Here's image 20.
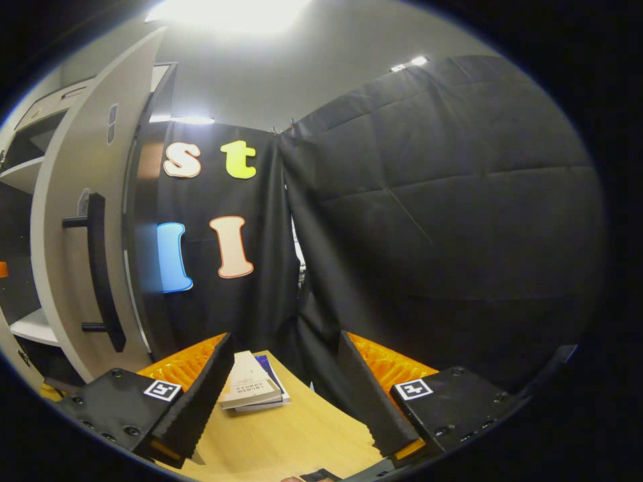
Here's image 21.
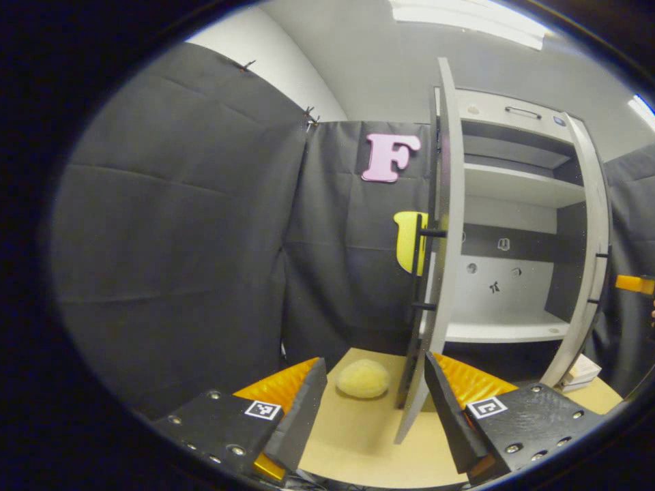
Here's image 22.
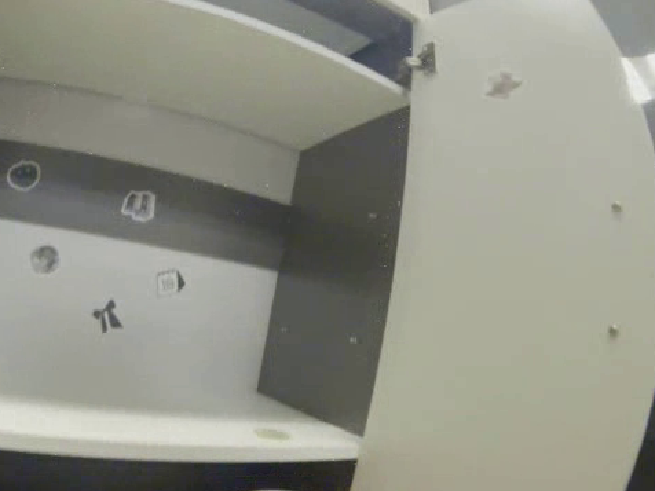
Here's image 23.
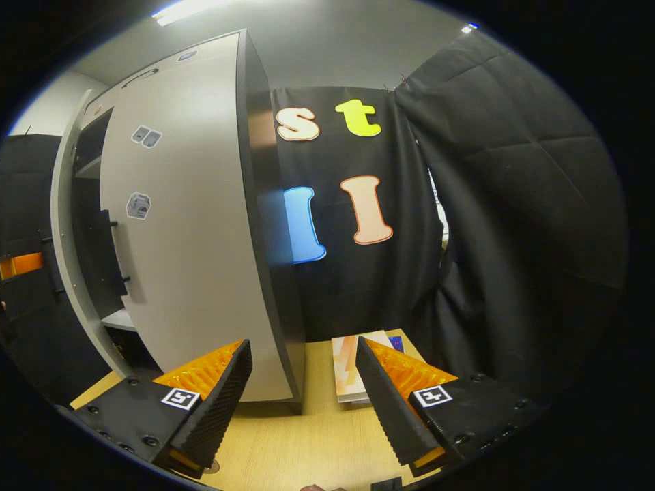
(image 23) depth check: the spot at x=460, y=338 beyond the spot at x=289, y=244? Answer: yep
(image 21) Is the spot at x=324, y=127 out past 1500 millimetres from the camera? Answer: nope
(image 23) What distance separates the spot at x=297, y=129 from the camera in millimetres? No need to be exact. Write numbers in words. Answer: eight hundred eight millimetres
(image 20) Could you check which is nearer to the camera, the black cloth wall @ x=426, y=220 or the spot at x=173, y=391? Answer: the spot at x=173, y=391
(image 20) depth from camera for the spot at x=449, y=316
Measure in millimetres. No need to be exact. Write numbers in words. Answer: five hundred fifteen millimetres
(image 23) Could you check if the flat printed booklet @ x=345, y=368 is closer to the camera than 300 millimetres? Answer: nope
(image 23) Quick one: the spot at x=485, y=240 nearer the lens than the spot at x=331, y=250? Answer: yep
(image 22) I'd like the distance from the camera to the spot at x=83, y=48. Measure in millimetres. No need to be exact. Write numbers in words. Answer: four hundred fifty millimetres
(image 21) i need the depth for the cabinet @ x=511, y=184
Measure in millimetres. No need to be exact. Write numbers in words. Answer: four hundred thirty-two millimetres
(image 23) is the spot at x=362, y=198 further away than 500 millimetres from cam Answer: yep
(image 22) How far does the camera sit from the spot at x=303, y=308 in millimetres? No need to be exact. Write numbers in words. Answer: six hundred millimetres
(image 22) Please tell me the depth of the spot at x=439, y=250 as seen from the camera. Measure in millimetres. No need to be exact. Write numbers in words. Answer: four hundred seventeen millimetres
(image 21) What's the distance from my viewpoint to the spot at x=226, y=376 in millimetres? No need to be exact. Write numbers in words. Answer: six hundred seventy-nine millimetres
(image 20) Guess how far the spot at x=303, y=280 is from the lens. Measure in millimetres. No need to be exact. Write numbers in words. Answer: one thousand seventy-nine millimetres
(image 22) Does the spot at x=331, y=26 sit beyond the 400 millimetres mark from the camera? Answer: yep
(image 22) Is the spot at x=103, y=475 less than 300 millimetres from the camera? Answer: nope
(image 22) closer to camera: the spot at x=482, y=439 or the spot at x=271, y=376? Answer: the spot at x=482, y=439
